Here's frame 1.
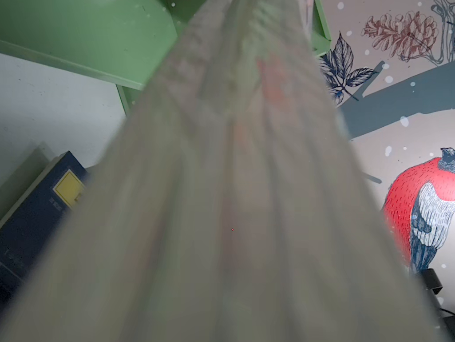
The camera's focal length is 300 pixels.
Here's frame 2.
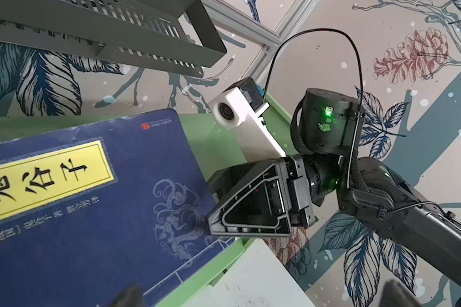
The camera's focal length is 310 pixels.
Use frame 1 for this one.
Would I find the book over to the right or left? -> left
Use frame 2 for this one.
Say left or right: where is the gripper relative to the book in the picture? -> right
